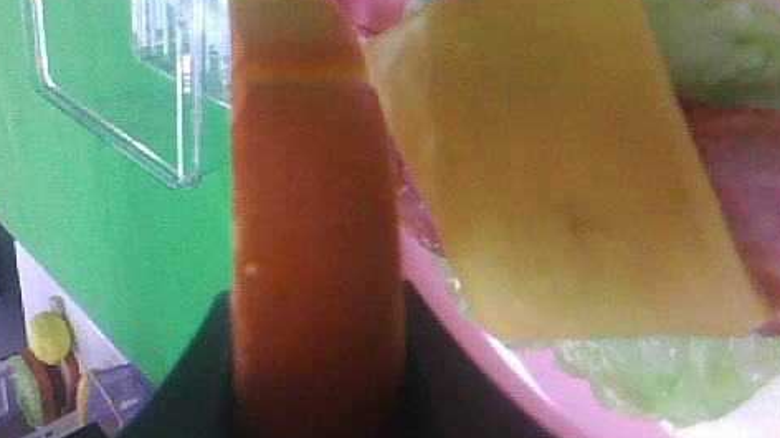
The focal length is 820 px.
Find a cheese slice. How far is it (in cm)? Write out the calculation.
Location: (536, 119)
Edges: (430, 212), (682, 117)
Apparent size = sqrt((682 - 430)^2 + (212 - 117)^2) = 269 px
Actual size ≈ 5.0 cm
Depth = focal length * actual size / apparent size = 820 * 5.0 / 269 = 15.2 cm
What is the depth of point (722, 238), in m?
0.15
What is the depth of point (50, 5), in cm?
37.2
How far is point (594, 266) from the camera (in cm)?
15.6
